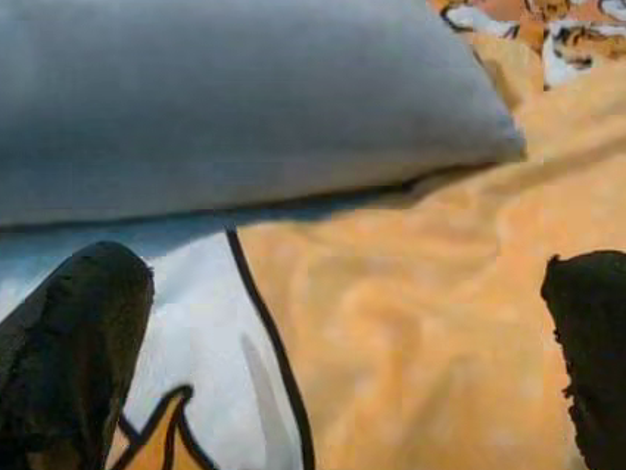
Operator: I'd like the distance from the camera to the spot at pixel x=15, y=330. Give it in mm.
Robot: 69 mm
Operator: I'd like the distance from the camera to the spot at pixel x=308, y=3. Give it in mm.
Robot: 327 mm
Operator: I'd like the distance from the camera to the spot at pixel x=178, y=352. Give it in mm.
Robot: 286 mm
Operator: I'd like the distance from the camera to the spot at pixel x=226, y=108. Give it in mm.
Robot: 316 mm
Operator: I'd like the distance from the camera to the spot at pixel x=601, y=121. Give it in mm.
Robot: 390 mm
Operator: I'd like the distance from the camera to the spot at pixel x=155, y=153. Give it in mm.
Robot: 318 mm
